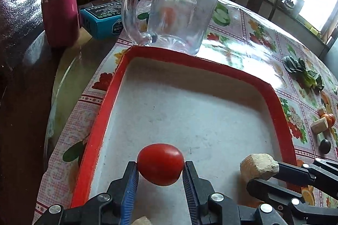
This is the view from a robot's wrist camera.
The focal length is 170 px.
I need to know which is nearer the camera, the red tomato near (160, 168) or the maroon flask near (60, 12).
red tomato

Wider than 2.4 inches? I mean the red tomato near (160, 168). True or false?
false

